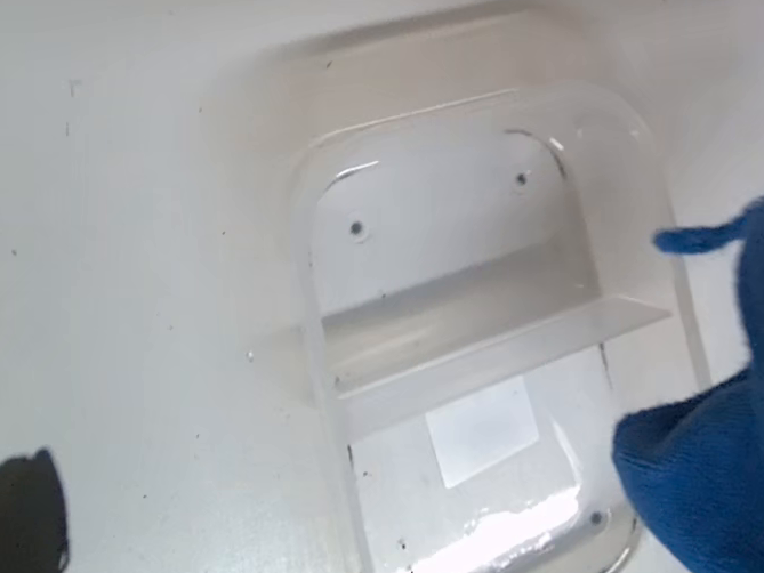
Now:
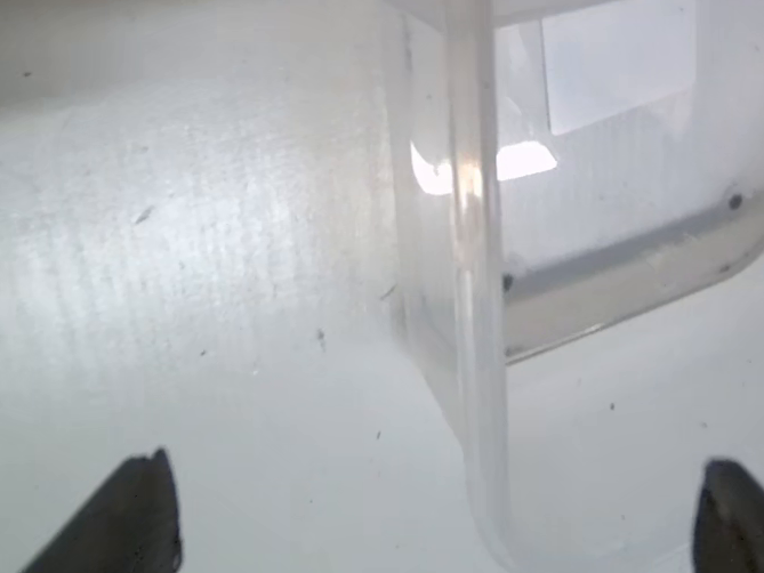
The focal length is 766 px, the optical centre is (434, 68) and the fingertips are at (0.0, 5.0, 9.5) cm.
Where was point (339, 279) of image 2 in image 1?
out of view
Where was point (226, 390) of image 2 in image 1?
out of view
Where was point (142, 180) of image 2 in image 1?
[203, 550]
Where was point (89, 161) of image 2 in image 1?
[175, 542]
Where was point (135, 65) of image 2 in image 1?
[197, 481]
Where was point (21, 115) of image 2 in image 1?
[141, 519]
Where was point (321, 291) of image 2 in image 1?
out of view
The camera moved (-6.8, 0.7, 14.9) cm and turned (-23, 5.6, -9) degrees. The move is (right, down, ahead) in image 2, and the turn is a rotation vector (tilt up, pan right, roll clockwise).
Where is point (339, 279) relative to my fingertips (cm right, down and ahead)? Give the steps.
Match in image 1: out of view, so can't triangulate
Depth ≈ 17.0 cm
Right of the camera ≈ -2.1 cm
Down from the camera ≈ 4.4 cm
From the fingertips = (right, down, depth) − fingertips = (-2.1, 4.4, 17.0) − (0.0, 5.0, 9.5) = (-2.1, -0.6, 7.5) cm
Between the fingers? no
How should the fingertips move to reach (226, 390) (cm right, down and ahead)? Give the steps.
Match in image 1: out of view, so can't triangulate
Depth ≈ 16.6 cm
Right of the camera ≈ -4.5 cm
Down from the camera ≈ 6.6 cm
From the fingertips = (right, down, depth) − fingertips = (-4.5, 6.6, 16.6) − (0.0, 5.0, 9.5) = (-4.5, 1.6, 7.1) cm
Between the fingers? no
